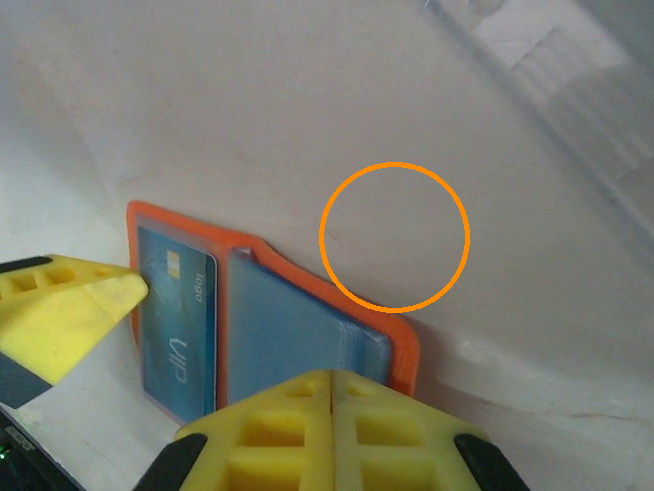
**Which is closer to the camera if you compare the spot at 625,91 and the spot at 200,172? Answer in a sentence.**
Between the spot at 625,91 and the spot at 200,172, the one that comes first in depth is the spot at 625,91.

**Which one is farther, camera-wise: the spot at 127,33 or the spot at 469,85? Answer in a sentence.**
Given the spot at 127,33 and the spot at 469,85, the farther one from the lens is the spot at 127,33.

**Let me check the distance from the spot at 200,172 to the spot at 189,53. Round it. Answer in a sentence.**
As the crow flies, the spot at 200,172 to the spot at 189,53 is 0.04 m.

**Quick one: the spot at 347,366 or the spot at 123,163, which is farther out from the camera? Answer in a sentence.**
Between the spot at 123,163 and the spot at 347,366, the greater distance from the camera belongs to the spot at 123,163.

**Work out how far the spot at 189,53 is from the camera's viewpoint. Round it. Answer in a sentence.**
The distance from the camera to the spot at 189,53 is 0.14 m.

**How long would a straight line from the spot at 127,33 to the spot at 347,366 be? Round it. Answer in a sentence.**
The distance of the spot at 127,33 from the spot at 347,366 is about 0.15 m.

